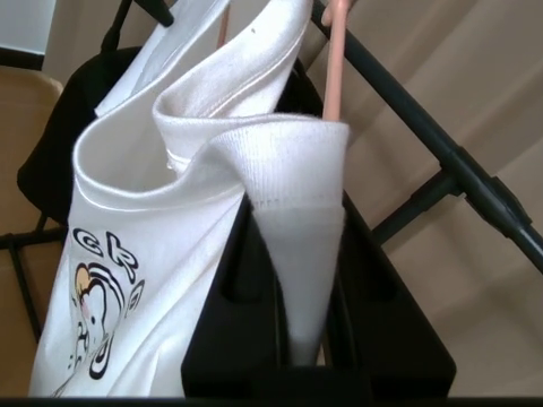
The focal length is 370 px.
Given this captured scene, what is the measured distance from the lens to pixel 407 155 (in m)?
0.63

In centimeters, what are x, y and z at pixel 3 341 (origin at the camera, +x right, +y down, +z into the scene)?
(-79.7, 41.3, 104.8)

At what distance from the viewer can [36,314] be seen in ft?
3.77

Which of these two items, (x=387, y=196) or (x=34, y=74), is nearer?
(x=387, y=196)

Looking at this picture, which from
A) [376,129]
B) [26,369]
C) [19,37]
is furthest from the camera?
[19,37]

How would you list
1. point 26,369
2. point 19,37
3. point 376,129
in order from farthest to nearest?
1. point 19,37
2. point 26,369
3. point 376,129

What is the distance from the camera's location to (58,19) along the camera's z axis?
1.46 meters

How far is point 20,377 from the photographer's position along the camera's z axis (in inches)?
39.91

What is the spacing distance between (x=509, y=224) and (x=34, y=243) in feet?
4.80

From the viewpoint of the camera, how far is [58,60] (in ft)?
4.98

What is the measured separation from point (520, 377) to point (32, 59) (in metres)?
2.04

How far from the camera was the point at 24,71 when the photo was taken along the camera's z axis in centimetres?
169.1

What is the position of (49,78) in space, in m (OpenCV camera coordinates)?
(-1.020, -0.573, 1.627)

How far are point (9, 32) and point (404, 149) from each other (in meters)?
1.72

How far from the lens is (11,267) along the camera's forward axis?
1.19m

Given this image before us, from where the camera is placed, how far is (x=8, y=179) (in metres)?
1.37

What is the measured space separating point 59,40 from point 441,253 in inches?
64.72

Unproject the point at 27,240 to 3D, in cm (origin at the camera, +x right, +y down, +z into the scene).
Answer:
(-88.0, 13.3, 127.8)

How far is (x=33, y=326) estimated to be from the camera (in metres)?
1.11

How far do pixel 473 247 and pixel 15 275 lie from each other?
133.9 cm

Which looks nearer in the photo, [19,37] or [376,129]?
[376,129]

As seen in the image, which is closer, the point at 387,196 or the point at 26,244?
the point at 387,196

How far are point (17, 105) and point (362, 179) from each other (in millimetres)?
1631
